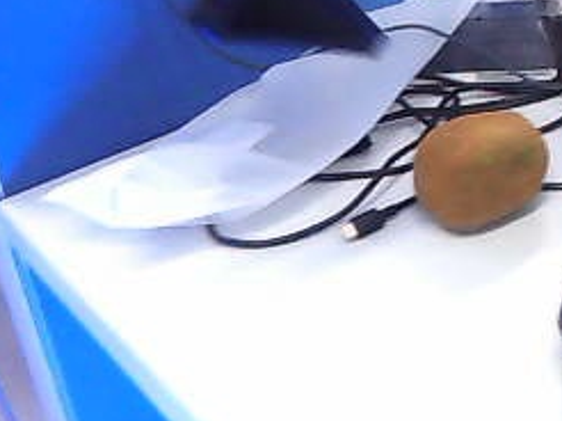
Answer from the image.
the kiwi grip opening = 3 in
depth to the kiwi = 20 in
